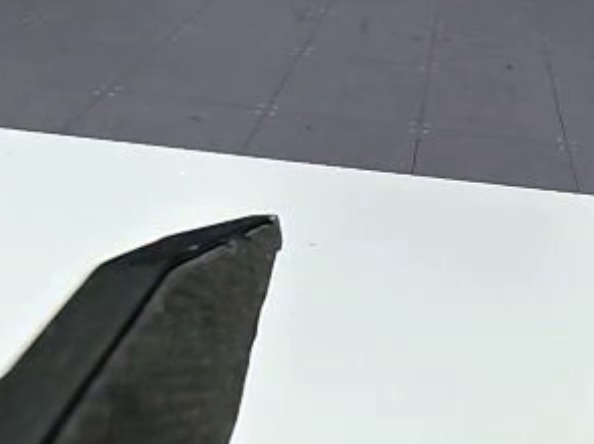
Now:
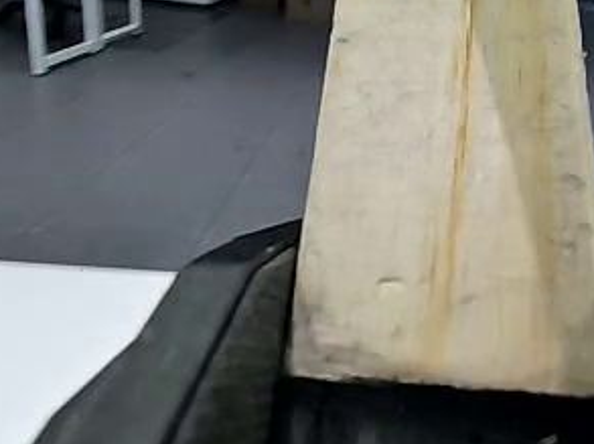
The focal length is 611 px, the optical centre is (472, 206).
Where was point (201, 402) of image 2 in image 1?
on the gripper
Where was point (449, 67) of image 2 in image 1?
moved
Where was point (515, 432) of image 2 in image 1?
moved
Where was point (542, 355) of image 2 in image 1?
out of view
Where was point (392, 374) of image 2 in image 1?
out of view
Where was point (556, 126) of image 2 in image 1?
moved
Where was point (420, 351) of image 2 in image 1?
out of view
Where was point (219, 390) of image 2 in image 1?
on the gripper
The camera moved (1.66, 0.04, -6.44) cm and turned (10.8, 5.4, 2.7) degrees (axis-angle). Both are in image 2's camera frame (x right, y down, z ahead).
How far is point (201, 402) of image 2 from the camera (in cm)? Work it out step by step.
Same point in image 1: it moves with the camera, so can't triangulate
Estimated depth ~ 5.7 cm
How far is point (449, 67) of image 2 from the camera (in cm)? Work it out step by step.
Same point in image 1: it moved, so can't triangulate
Estimated depth ~ 8.7 cm
